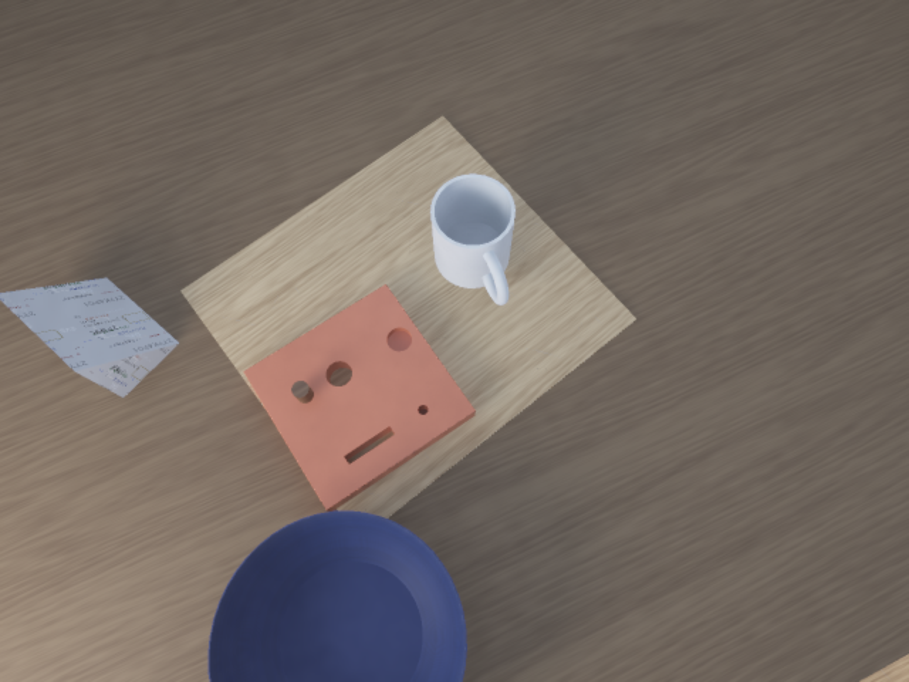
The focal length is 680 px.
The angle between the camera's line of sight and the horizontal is 71°.
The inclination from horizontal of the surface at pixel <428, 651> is 39°.
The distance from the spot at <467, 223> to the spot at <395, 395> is 18.0 cm.
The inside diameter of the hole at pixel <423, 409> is 0.9 cm.
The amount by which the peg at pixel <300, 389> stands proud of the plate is 1.9 cm.
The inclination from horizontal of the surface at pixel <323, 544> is 48°.
